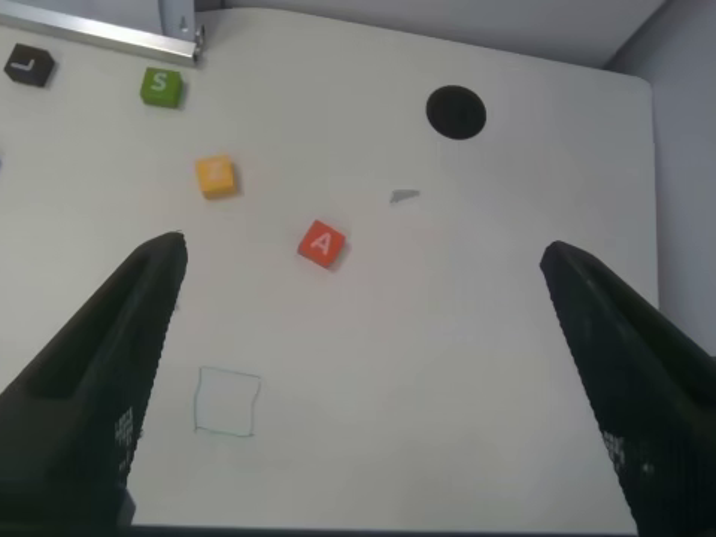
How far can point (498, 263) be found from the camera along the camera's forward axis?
441mm

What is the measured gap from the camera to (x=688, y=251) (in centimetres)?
44.9

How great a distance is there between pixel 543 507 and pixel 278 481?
212 mm

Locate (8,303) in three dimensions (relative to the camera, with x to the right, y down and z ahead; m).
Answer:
(-0.282, 0.028, 0.369)

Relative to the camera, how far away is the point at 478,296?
0.43 m

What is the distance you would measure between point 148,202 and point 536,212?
35.0 cm

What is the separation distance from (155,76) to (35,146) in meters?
0.12

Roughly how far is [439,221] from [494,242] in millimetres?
53

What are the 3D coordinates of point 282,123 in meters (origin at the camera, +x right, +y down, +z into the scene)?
(-0.070, -0.135, 0.446)

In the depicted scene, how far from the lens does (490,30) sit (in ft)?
1.63

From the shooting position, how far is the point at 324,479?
37.2 cm

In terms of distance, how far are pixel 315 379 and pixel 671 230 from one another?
35.9cm

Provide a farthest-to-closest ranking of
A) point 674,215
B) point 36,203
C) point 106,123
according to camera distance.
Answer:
point 674,215 > point 106,123 > point 36,203

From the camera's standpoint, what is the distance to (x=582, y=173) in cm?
47.8

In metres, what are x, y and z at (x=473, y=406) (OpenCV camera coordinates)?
(0.094, 0.114, 0.404)

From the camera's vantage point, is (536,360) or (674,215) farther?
(674,215)

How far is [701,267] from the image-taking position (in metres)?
0.43

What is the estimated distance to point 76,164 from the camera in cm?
40.7

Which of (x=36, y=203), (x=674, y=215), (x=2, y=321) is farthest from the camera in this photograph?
(x=674, y=215)

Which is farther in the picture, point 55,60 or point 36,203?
point 55,60

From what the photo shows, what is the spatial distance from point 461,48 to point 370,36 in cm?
9.3

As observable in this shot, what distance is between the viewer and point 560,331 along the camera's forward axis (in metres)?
0.43
